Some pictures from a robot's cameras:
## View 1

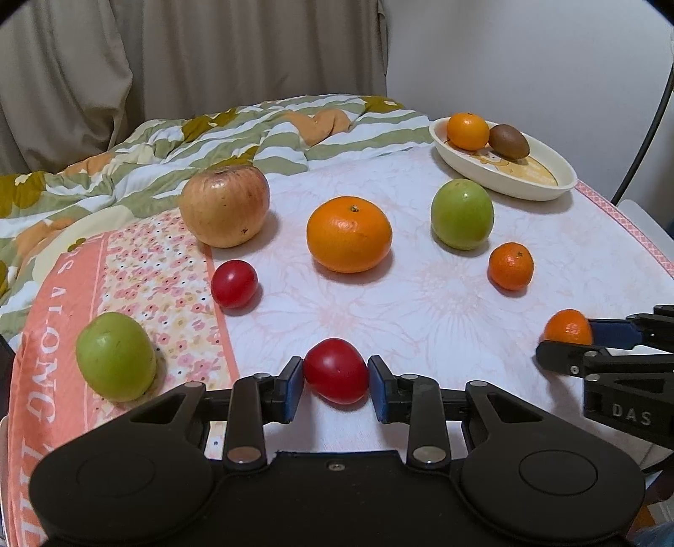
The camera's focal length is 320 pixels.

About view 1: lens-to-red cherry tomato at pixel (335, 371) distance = 0.140 meters
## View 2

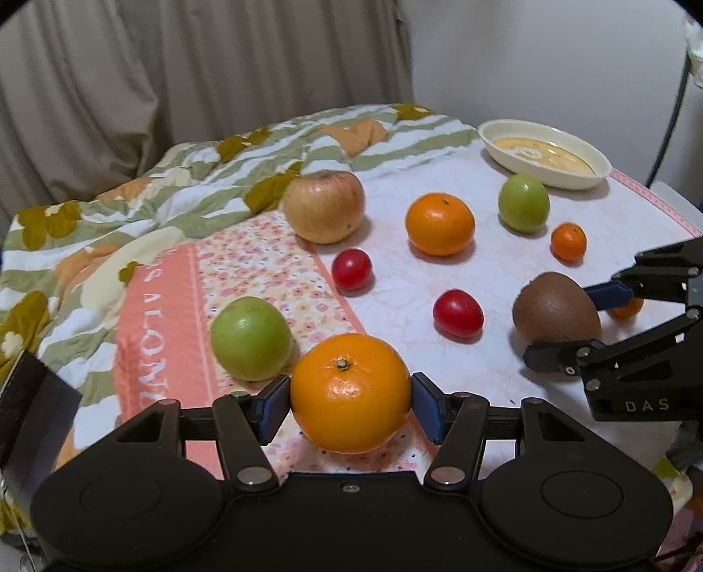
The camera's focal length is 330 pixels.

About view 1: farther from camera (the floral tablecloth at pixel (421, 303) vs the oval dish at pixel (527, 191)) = the oval dish
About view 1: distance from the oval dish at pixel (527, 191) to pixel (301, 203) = 0.225 meters
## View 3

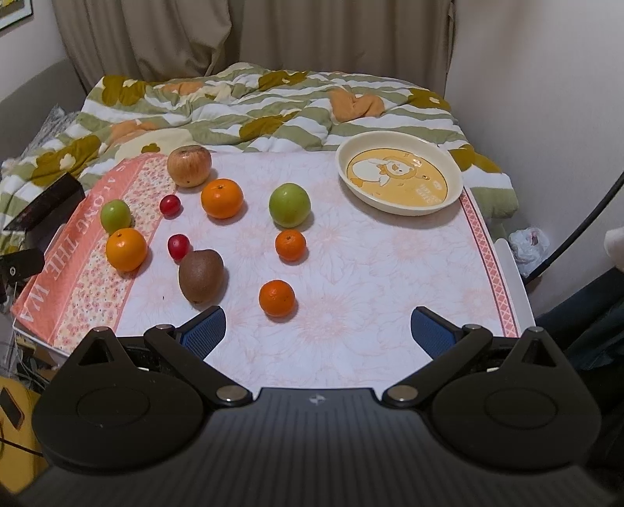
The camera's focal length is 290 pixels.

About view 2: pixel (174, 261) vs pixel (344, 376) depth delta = 0.170 meters
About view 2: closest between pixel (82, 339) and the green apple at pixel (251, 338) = the green apple at pixel (251, 338)
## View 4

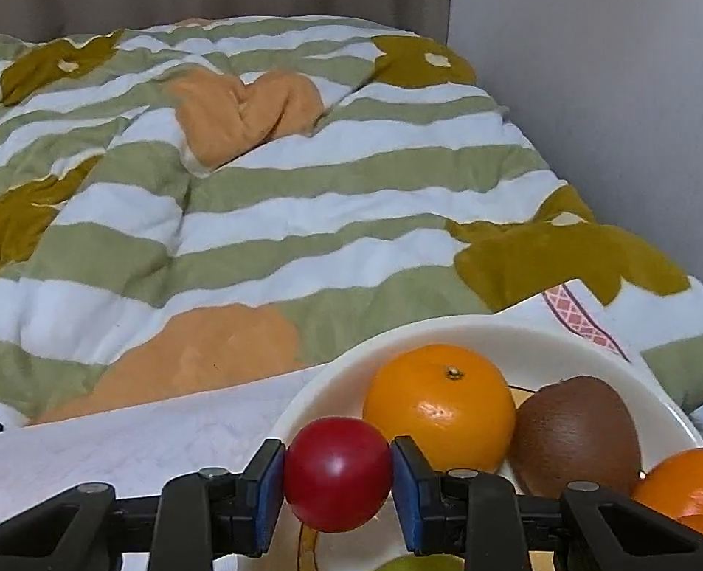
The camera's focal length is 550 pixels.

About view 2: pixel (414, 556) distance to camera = 0.041 meters
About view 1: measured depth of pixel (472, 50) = 0.733 meters
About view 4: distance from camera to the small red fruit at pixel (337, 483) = 0.131 meters
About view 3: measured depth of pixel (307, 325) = 0.291 meters
